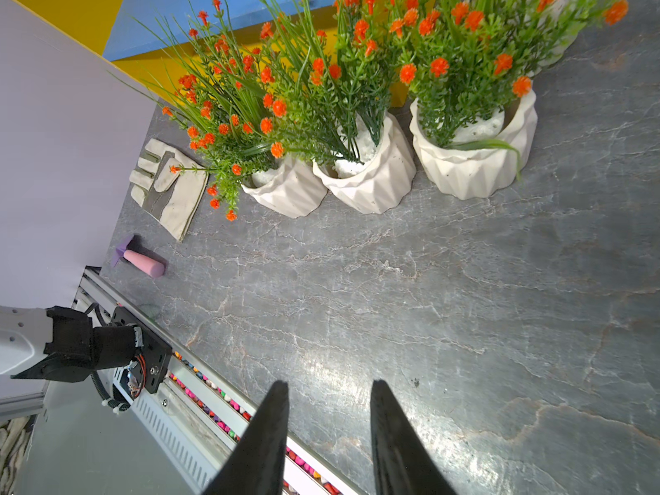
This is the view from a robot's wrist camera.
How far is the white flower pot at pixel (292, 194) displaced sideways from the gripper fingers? Best guess: 4.0 cm left.
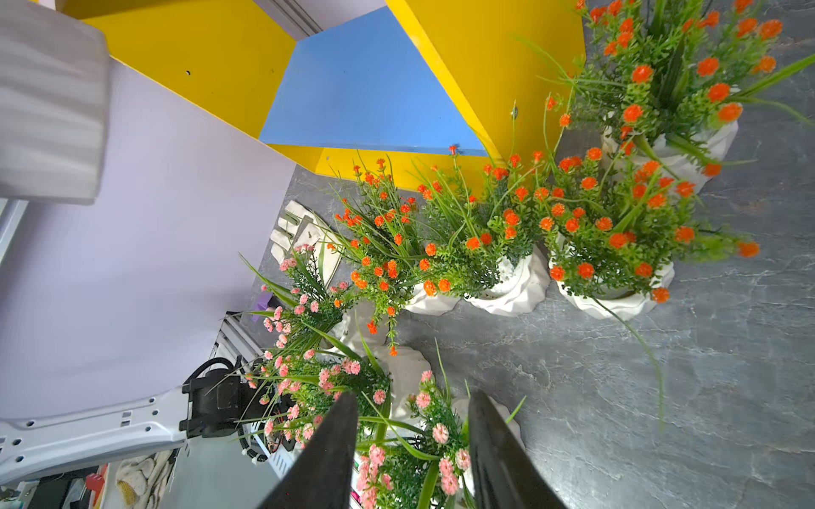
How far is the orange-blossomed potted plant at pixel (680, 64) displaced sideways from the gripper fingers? Best guess: 15.9 cm right.
